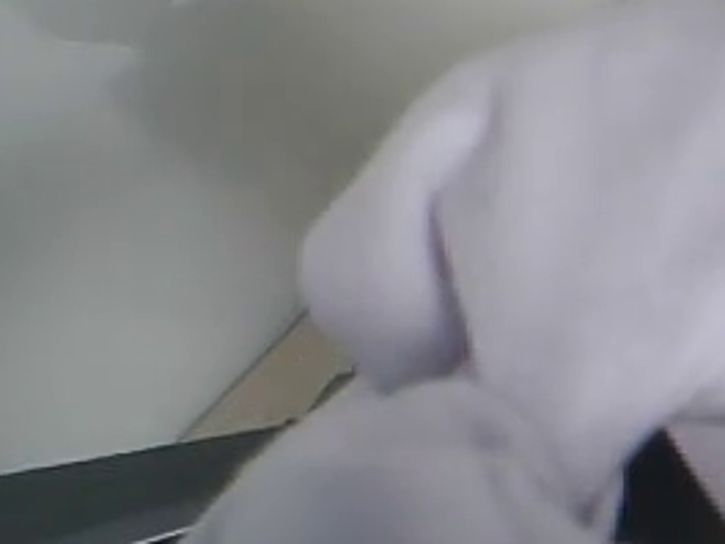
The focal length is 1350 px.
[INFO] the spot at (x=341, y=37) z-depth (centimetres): 97.1
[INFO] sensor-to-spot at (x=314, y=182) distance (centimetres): 101.1
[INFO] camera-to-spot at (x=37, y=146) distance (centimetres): 90.2
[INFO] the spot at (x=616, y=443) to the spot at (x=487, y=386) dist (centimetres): 1.1
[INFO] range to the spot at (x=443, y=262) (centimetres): 11.1
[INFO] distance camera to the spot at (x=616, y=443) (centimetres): 10.4
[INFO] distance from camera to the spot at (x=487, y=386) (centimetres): 10.5
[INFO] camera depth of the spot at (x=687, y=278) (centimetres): 10.9
